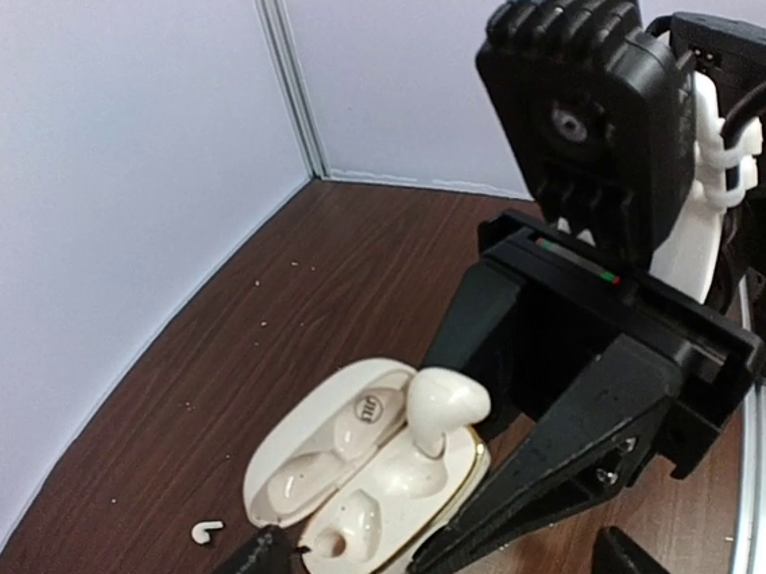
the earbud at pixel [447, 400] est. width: 2 cm
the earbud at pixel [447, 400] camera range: 11 cm
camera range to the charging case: 11 cm
